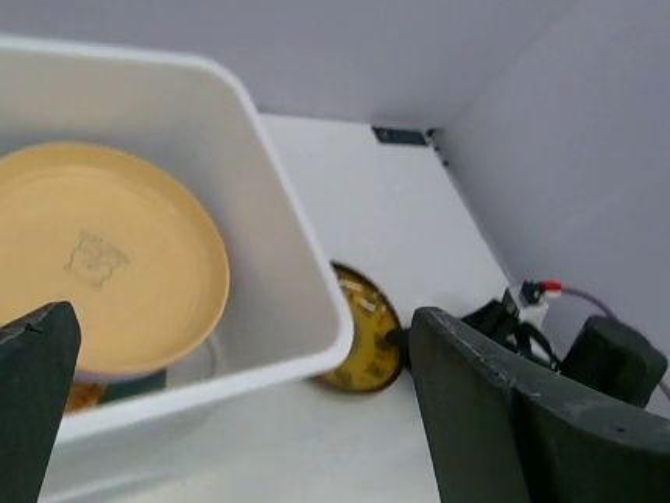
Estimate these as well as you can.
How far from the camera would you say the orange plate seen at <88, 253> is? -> 44.1 cm.
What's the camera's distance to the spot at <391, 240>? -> 77.6 cm.
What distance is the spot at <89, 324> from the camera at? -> 41.0 cm.
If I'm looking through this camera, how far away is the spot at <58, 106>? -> 44.7 cm.
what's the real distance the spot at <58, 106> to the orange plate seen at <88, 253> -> 11.6 cm.
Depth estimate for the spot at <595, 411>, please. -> 8.6 cm.
